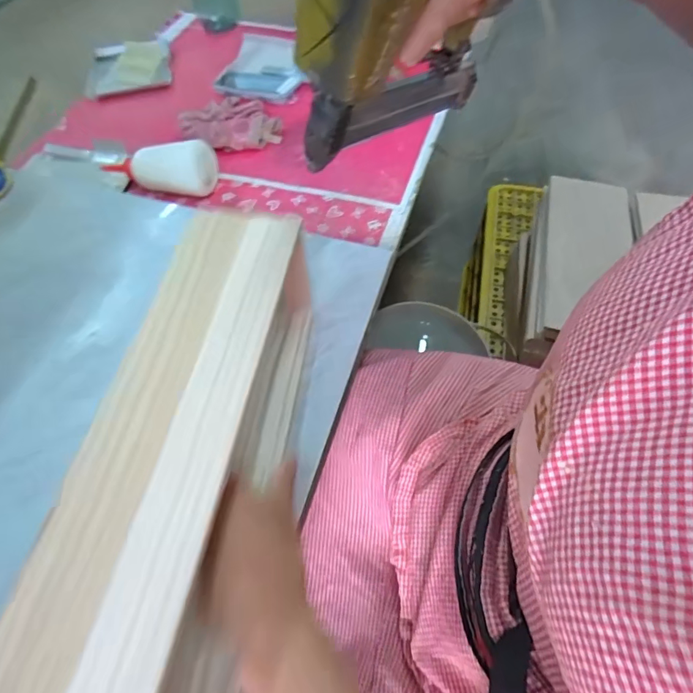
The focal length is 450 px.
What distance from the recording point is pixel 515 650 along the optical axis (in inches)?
11.22

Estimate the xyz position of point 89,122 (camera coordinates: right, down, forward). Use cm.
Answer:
(-40.8, -35.5, 71.0)

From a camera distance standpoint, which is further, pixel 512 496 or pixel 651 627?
pixel 512 496

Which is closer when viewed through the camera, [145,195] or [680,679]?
[680,679]

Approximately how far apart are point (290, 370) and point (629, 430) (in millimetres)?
300

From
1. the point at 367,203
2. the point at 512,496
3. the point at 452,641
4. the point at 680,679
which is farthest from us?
the point at 367,203

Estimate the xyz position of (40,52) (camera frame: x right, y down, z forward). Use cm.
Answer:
(-59.3, -56.8, 86.6)

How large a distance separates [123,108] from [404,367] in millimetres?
621

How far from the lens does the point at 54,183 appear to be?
0.602 m

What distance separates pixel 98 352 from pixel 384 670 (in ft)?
1.346

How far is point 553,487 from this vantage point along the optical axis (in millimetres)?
196

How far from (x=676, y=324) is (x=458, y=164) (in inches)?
60.10

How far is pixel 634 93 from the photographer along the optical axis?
1.639 meters

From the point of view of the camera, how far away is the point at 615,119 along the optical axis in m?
1.641

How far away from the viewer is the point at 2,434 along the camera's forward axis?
15.78 inches

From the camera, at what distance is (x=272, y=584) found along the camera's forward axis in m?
0.266

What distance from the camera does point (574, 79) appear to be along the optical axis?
1.949m

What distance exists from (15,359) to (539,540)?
0.481 m

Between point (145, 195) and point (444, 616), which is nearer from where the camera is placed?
point (444, 616)

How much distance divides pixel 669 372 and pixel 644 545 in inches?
2.57

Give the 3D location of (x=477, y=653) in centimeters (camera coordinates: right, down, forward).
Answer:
(8.9, 21.0, 30.6)

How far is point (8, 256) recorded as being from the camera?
51.3cm

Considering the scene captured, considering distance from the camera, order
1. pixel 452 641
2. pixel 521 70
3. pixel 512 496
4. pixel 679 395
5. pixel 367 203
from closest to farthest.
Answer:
pixel 679 395, pixel 512 496, pixel 452 641, pixel 367 203, pixel 521 70
